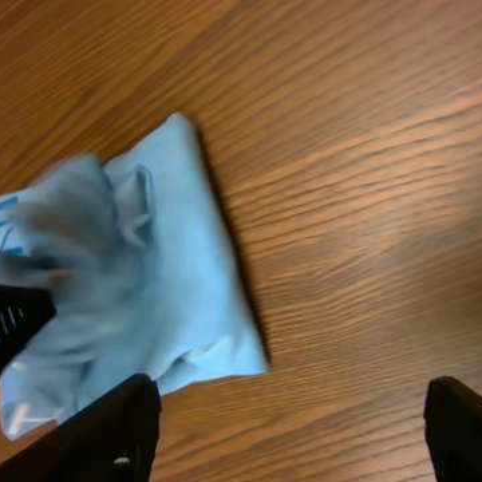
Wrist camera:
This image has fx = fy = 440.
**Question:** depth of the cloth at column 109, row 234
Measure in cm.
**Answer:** 31.1 centimetres.

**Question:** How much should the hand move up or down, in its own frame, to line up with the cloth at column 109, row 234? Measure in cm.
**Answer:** Down by 5.5 centimetres.

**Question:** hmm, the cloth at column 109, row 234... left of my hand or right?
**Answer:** Left.

